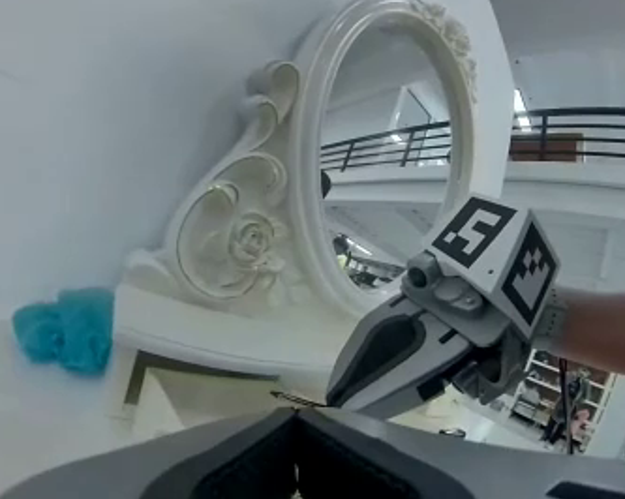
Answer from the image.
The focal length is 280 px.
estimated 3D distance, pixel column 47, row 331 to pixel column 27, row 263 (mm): 85
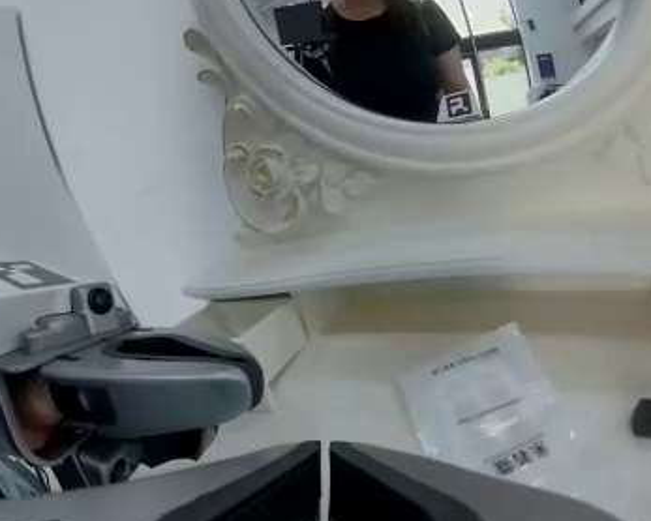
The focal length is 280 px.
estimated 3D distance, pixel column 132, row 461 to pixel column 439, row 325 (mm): 294
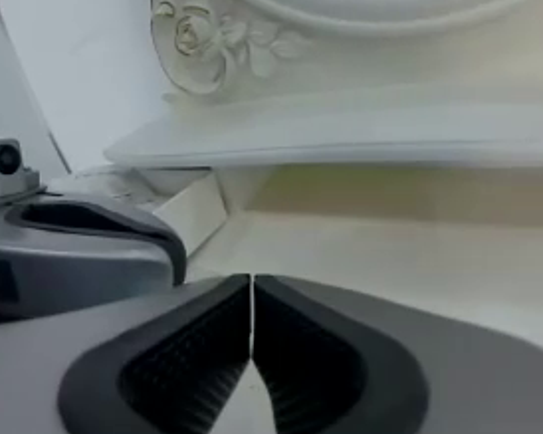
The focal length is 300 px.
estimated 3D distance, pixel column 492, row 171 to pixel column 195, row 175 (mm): 294
